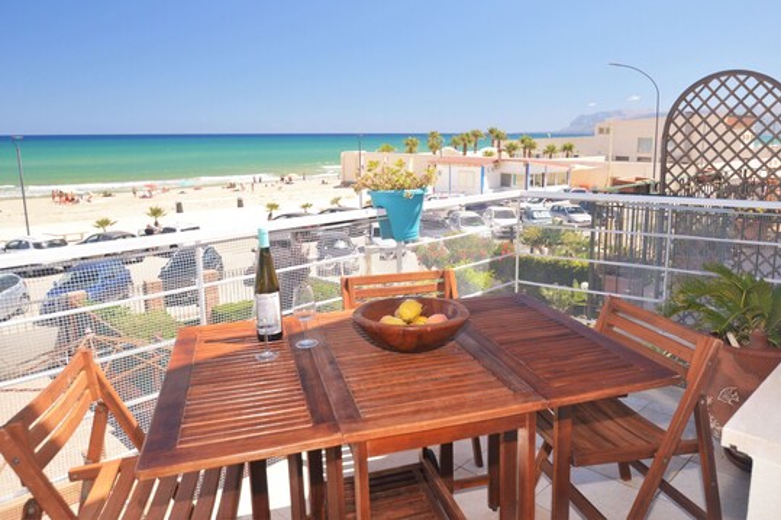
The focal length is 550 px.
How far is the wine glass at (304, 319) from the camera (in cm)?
175.3
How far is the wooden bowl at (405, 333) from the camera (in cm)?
147.1
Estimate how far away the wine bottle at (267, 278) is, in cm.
163.4
